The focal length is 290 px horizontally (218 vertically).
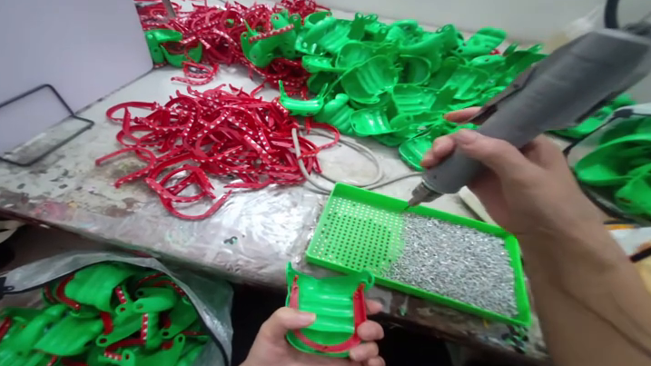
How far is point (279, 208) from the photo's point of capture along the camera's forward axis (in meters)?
0.409

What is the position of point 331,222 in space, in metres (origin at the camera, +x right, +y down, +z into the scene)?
(0.006, 0.071, 0.404)

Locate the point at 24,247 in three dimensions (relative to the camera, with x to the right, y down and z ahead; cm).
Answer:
(-95.1, 27.7, 74.4)

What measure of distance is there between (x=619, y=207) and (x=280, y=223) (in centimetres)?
56.4

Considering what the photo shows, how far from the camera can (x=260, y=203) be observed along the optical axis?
40.8 centimetres

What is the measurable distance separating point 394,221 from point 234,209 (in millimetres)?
226

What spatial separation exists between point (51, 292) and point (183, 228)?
12.84 inches

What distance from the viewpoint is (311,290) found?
32.7cm

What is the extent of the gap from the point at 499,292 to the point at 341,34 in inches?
25.70

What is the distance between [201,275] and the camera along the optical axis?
1.480 ft

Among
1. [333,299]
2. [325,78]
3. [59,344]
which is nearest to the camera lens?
[333,299]

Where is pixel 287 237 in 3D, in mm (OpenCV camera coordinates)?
(-51, 97, 378)

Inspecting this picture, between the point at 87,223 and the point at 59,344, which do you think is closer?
the point at 87,223

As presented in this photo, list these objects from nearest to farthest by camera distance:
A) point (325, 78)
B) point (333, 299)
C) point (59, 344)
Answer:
point (333, 299) → point (59, 344) → point (325, 78)

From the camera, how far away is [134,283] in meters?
0.441

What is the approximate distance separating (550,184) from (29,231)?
4.012 feet

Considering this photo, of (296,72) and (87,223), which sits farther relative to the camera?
(296,72)

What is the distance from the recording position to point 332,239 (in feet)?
1.259

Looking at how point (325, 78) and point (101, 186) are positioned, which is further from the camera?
point (325, 78)

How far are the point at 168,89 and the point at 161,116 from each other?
5.72 inches

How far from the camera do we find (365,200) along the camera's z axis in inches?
16.96

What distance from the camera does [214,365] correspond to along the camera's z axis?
35.8cm

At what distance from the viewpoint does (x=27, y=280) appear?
1.170 ft
